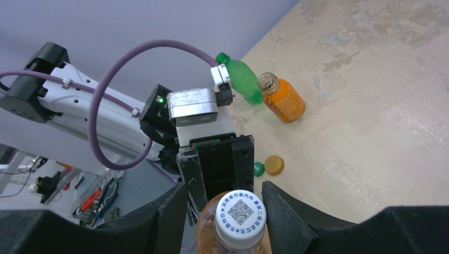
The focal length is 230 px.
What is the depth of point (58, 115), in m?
0.359
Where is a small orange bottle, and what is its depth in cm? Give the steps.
Location: (283, 100)
Edge pixels: (268, 107), (291, 85)
Size in pixels = sqrt((291 - 268)^2 + (107 - 85)^2) = 32 px
Actual size: about 6.0 cm
Depth = focal length * actual size / size in pixels = 230 * 6.0 / 32 = 43.1 cm
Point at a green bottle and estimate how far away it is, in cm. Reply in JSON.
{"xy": [243, 78], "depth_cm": 51.9}
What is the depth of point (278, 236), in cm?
9.5
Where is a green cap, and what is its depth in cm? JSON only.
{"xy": [259, 168], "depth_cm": 48.1}
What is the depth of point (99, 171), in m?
1.089
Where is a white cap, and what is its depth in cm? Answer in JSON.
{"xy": [240, 214], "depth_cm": 12.6}
